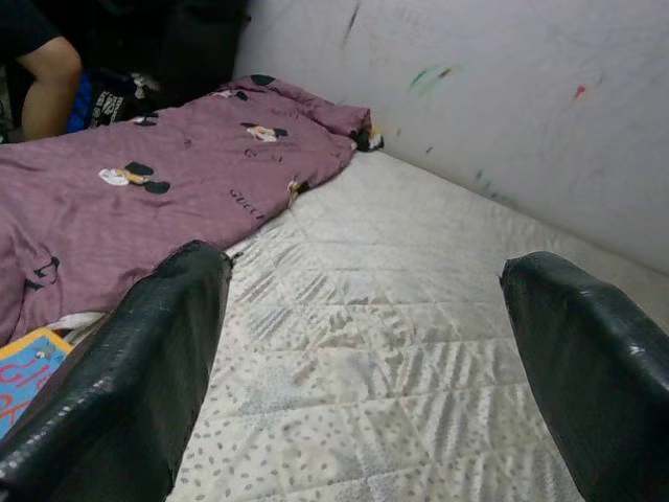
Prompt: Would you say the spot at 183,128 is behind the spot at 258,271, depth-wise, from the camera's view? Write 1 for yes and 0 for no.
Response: 1

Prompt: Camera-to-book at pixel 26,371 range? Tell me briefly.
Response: Roughly 46.9 cm.

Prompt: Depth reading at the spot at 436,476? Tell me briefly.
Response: Around 51.8 cm.

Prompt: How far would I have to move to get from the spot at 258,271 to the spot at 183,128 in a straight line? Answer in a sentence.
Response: I get 55.2 cm.

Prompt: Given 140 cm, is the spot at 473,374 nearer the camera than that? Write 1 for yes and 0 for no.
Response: 1

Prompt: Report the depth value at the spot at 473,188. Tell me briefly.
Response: Depth: 145.0 cm.

